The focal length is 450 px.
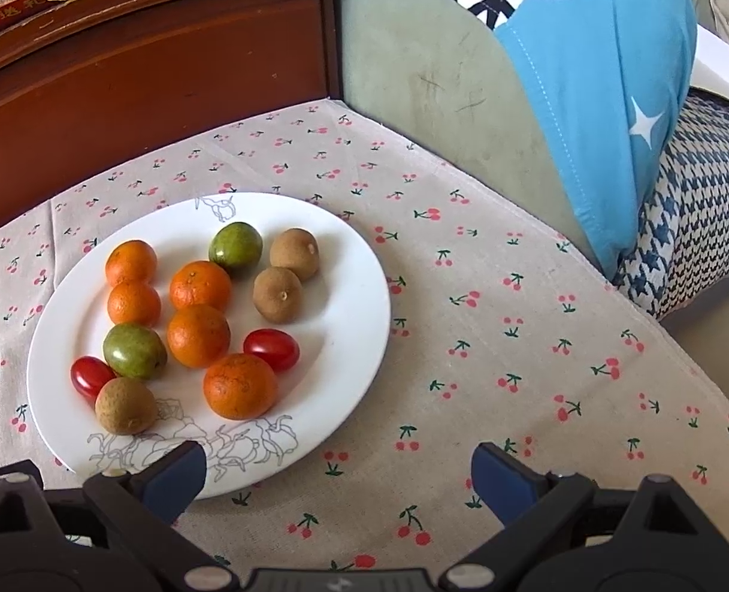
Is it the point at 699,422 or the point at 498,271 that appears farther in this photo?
the point at 498,271

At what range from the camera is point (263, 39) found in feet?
1.19

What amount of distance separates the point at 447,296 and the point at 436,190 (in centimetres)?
10.1

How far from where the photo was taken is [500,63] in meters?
0.24

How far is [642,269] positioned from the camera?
0.29 metres

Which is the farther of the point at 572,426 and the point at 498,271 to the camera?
the point at 498,271

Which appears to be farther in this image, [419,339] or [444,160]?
[444,160]

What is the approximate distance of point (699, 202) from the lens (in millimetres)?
312

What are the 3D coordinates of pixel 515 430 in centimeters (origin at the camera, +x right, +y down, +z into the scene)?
(6.8, 5.9, 18.6)

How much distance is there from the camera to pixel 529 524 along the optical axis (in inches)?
2.64

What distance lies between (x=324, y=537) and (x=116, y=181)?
331 mm

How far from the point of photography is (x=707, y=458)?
16.8cm

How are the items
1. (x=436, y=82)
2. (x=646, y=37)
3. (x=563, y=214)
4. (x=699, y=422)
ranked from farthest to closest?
(x=436, y=82)
(x=563, y=214)
(x=699, y=422)
(x=646, y=37)

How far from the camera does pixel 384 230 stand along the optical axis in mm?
283

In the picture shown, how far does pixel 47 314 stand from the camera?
21.9 centimetres

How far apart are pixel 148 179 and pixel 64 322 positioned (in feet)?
0.53

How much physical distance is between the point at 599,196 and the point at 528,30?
0.336 ft

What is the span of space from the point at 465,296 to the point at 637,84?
153mm

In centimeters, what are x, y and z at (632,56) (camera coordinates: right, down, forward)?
(13.4, -12.3, 17.0)

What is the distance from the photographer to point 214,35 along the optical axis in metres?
0.34

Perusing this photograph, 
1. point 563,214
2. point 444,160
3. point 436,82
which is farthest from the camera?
point 444,160

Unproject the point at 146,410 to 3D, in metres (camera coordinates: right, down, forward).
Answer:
(-0.095, 0.049, 0.174)

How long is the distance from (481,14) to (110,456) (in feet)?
1.02
